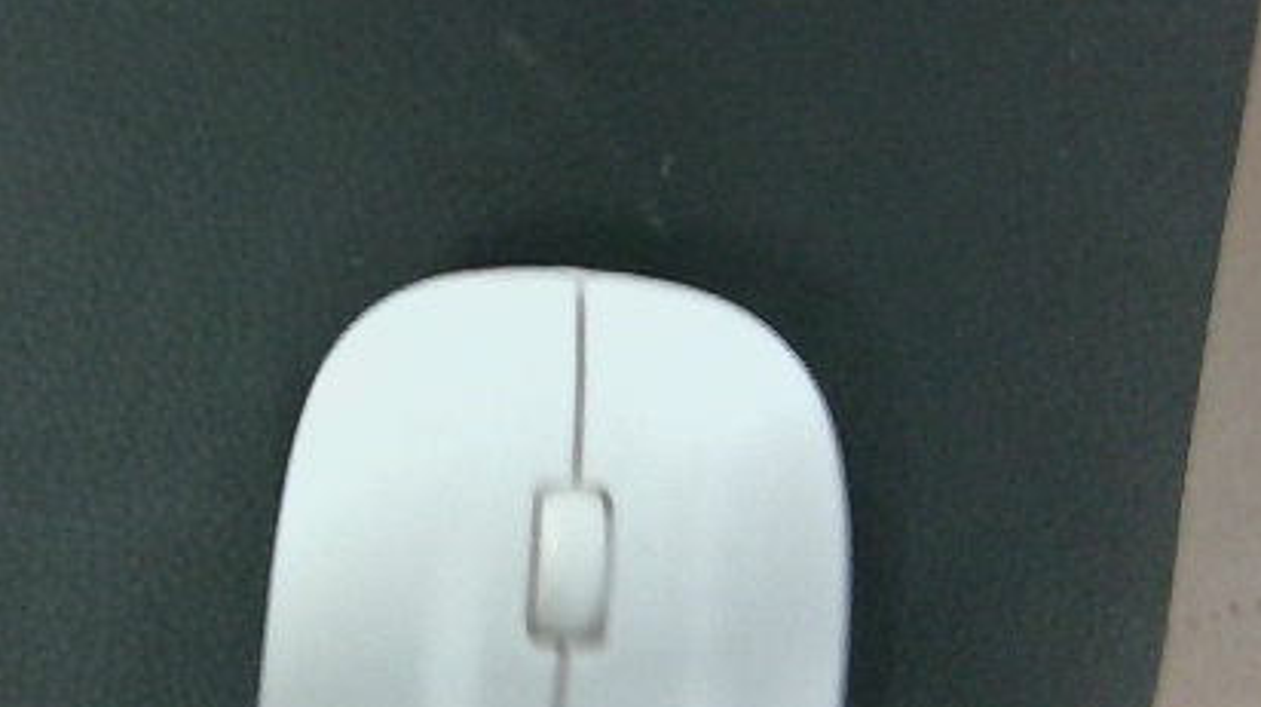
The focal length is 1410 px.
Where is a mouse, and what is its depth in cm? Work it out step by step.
Location: (558, 616)
Endpoints: (265, 647), (842, 683)
Span in the image = √((842 − 265)² + (683 − 647)²) = 578 px
True span ≈ 5.6 cm
Depth = focal length × true span / span in the image = 1410 × 5.6 / 578 = 13.7 cm
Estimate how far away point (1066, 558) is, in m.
0.161
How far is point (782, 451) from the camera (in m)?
0.136
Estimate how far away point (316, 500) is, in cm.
13.5
